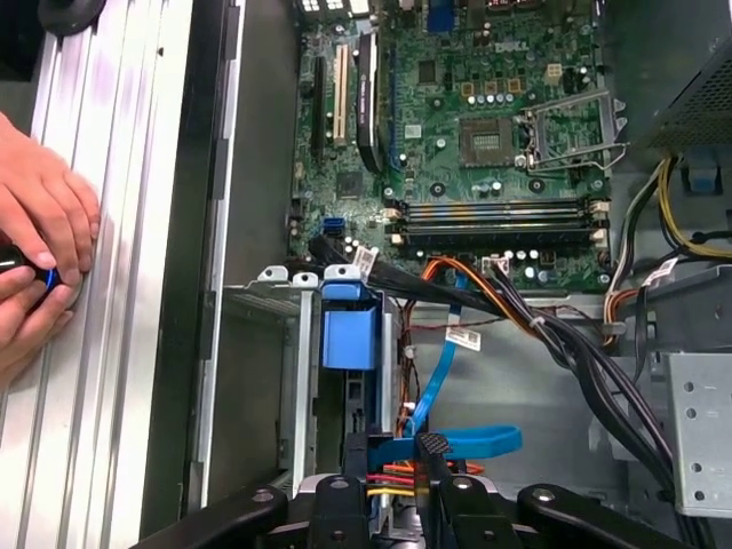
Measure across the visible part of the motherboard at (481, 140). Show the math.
Physical span: about 25.8 cm
Edge pixels: (298, 126), (624, 151)
Span in the image = sqrt((624 - 298)^2 + (151 - 126)^2) = 327 px
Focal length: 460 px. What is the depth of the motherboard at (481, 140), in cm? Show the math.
Distance = focal length * physical span / span in the image = 460 * 25.8 / 327 = 36.3 cm
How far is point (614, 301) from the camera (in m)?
0.309
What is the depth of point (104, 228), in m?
0.433
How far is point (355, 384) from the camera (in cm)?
21.4
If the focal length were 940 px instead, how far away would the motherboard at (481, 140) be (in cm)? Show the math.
Distance = focal length * physical span / span in the image = 940 * 25.8 / 327 = 74.2 cm
